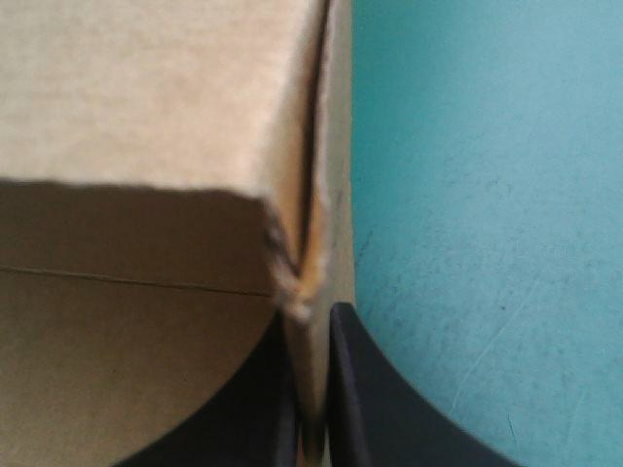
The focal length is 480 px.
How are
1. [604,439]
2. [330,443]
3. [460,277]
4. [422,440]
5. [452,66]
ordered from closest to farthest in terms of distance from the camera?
1. [422,440]
2. [330,443]
3. [604,439]
4. [460,277]
5. [452,66]

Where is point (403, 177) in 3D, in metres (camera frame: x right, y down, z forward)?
(0.056, -0.020, 0.291)

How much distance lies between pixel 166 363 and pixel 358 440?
6.37 inches

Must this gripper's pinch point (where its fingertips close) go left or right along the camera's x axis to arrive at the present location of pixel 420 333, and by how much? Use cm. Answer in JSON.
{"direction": "right", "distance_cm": 5.5}

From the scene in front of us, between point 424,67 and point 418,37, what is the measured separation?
0.030m

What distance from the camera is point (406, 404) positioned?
0.076 metres

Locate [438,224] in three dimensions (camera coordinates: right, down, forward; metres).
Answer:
(0.072, 0.008, 0.272)

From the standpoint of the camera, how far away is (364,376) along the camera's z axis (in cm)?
8.5

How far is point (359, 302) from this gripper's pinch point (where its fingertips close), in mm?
142

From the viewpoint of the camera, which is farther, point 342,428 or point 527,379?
point 527,379

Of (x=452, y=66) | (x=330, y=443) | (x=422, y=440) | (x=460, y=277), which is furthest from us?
(x=452, y=66)

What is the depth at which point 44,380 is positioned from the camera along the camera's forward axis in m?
0.209

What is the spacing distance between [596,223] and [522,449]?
119mm

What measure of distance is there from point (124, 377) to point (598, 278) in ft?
0.742

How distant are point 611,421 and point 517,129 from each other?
0.161 m

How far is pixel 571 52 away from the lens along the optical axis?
0.307 m

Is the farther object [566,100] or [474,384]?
[566,100]

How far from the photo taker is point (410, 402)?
0.254ft

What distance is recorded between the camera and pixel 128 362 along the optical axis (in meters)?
0.209

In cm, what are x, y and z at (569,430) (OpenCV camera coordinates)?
(11.4, 9.6, 21.2)

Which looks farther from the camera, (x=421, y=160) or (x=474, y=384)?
(x=421, y=160)

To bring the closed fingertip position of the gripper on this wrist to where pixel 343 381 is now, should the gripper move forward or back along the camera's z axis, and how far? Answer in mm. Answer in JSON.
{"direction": "back", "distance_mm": 38}

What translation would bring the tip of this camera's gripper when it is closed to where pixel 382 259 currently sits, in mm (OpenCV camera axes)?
(39, -5, 147)

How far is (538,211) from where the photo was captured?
262 mm

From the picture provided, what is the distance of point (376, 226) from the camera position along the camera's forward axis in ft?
0.919

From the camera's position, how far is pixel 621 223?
0.813ft

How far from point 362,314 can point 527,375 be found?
0.270 ft
